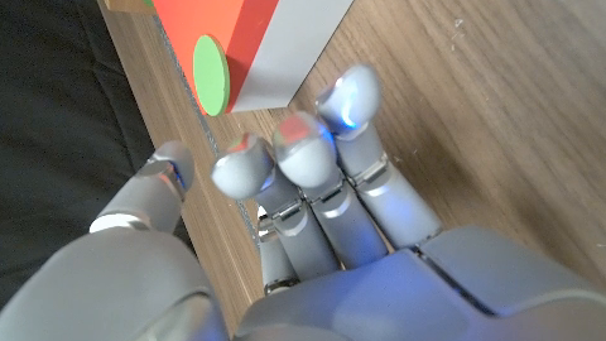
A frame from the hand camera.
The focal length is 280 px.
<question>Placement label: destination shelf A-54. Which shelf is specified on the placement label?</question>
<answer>Shelf A-54.</answer>
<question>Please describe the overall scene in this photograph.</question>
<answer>A grey robotic hand with its fingers extended is seen above a wood-grain surface. Near the fingertips is a red-orange and white object with a flat green disc in front of it. Dark, black material is visible along the left side.</answer>
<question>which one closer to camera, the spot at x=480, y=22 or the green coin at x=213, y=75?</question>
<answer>the spot at x=480, y=22</answer>
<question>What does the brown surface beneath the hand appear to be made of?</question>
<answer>Wood or wood-effect laminate.</answer>
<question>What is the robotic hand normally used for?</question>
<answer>Grasping and handling objects.</answer>
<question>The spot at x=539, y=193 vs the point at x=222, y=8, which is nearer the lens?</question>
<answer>the spot at x=539, y=193</answer>
